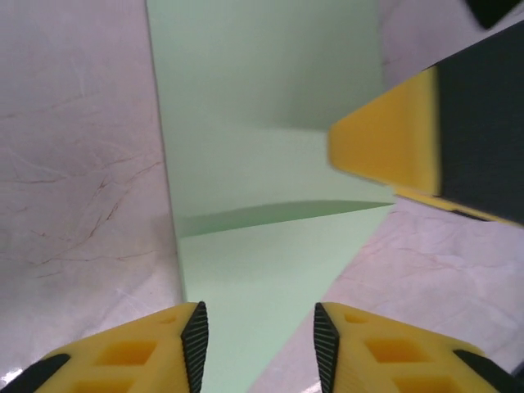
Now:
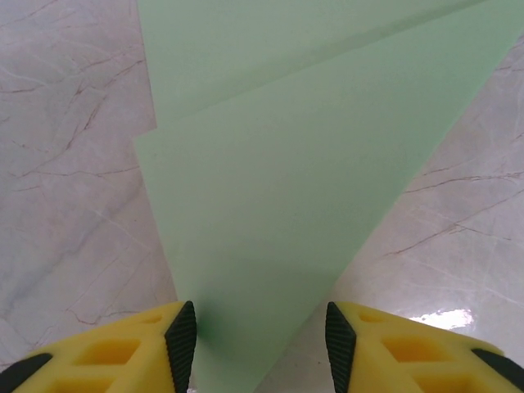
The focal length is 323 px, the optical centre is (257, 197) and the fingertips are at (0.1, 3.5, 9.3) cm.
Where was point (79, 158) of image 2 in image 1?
[101, 245]
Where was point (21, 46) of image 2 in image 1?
[42, 137]
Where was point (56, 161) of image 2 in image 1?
[79, 248]
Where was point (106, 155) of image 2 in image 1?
[126, 242]
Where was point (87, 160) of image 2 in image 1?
[109, 246]
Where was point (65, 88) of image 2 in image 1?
[89, 182]
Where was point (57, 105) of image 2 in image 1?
[80, 197]
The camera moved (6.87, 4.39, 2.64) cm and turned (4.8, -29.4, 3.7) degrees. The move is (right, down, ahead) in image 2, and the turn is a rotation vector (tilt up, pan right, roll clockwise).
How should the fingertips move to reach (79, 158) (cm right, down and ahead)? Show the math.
In image 1: (101, 245)
Lens distortion: small
Corrected for the turn = (101, 245) rotated by (-4.8, 29.4, -3.7) degrees = (280, 272)
Shift in x = 280 − 79 = 201 px
Pixels from centre = 280 − 257 = 23 px
Depth = (focal length × move right − pixels from centre × move ahead) ÷ shift = (323 × 6.87 − 23 × 2.64) ÷ 201 = (2219.01 − 60.72) ÷ 201 = 2158.29 ÷ 201 = 10.7 cm
Right of the camera = (x − centre x) × depth ÷ focal length = (79 − 257) × 10.7 ÷ 323 = -5.9 cm
Down from the camera = (y − centre y) × depth ÷ focal length = (158 − 197) × 10.7 ÷ 323 = -1.3 cm
Offset = (right, down, depth) − fingertips = (-5.9, -1.3, 10.7) − (0.1, 3.5, 9.3) = (-6.0, -4.8, 1.4) cm
Is that point where the fingertips would close? no
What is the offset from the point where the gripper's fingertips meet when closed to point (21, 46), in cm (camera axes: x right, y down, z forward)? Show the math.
In image 1: (42, 137)
Lens distortion: small
Corrected for the turn = (42, 137) rotated by (-4.8, 29.4, -3.7) degrees = (232, 179)
Shift in x = 232 − 21 = 211 px
Pixels from centre = 232 − 257 = -25 px
Depth = (focal length × move right − pixels from centre × move ahead) ÷ shift = (323 × 6.87 − (-25) × 2.64) ÷ 211 = (2219.01 − (-66)) ÷ 211 = 2285.01 ÷ 211 = 10.8 cm
Right of the camera ≈ -8.0 cm
Down from the camera ≈ -5.2 cm
Offset = (right, down, depth) − fingertips = (-8.0, -5.2, 10.8) − (0.1, 3.5, 9.3) = (-8.1, -8.7, 1.5) cm
Is that point where the fingertips would close? no
